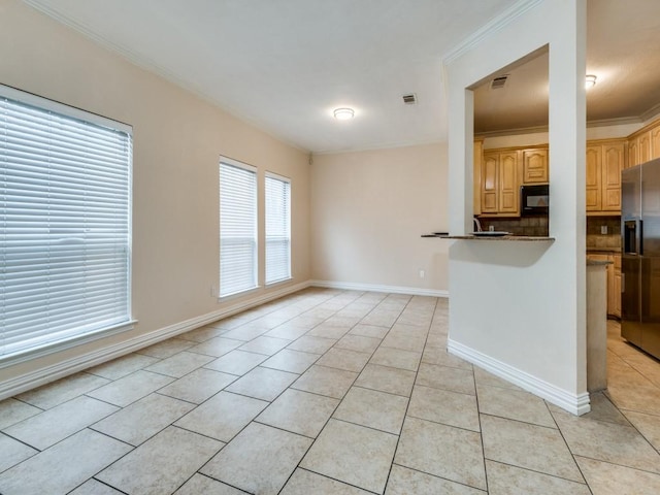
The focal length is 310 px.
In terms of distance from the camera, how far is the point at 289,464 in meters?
1.55

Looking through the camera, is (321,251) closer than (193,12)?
No

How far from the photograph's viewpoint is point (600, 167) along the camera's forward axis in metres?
4.30

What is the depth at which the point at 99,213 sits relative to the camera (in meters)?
2.74

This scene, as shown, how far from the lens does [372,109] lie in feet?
13.9

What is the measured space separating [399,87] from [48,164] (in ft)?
11.2

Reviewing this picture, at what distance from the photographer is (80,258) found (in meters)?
2.62

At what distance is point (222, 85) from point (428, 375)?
3.66 metres

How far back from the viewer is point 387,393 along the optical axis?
2.24 m

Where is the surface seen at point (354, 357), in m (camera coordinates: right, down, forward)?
(0.22, 1.02, 2.88)

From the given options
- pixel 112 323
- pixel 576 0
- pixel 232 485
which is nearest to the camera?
pixel 232 485

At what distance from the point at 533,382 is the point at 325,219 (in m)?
4.77

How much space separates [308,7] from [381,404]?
2.91 meters

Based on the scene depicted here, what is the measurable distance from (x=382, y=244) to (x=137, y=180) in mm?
4180

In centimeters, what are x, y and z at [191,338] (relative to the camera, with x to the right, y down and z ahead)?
(-150, 99, 338)

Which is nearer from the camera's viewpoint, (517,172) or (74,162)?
(74,162)

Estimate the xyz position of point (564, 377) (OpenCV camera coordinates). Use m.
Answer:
(1.54, 0.85, 2.04)

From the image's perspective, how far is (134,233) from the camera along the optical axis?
9.85 ft

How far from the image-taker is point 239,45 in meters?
2.80

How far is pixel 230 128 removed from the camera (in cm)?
425

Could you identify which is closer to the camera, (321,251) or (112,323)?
(112,323)

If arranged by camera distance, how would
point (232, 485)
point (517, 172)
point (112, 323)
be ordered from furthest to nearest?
point (517, 172) → point (112, 323) → point (232, 485)

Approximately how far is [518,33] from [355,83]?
163cm
